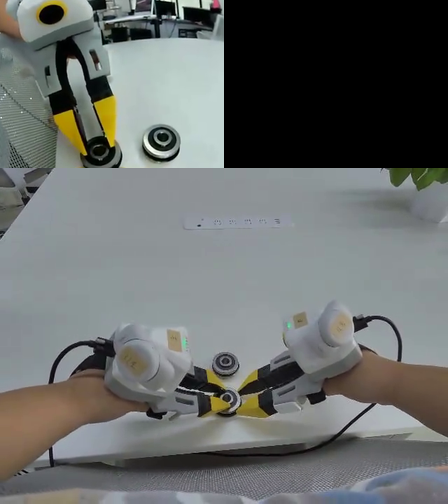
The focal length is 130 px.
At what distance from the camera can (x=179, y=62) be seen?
0.335 m

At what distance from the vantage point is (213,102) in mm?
183

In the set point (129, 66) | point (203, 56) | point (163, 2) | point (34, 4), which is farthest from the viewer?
point (163, 2)

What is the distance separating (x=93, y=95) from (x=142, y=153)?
8.4 centimetres

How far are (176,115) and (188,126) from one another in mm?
26

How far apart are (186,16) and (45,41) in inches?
133.50

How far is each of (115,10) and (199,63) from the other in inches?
160.18

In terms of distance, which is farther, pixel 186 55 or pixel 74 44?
pixel 186 55

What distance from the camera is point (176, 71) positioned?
0.940 feet

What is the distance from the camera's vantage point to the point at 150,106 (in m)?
0.194

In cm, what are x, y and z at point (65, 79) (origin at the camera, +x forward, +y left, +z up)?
(14.0, 5.2, 0.6)

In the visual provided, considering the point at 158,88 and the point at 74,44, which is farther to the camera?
the point at 158,88

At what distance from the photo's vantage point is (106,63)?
13.3cm

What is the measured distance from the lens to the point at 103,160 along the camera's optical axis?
0.109 m

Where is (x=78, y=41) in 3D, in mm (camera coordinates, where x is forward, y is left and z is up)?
(139, 36, 49)

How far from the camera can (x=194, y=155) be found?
0.369ft

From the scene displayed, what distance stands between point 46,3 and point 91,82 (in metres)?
0.088

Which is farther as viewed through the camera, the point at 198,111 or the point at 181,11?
the point at 181,11

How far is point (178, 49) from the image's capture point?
0.442 meters

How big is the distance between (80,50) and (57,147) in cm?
12.3

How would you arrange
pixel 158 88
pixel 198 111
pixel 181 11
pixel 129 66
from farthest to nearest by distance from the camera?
pixel 181 11 > pixel 129 66 > pixel 158 88 > pixel 198 111

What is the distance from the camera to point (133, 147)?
0.451ft

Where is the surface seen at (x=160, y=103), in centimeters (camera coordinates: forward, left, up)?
(19.8, -7.9, -2.9)
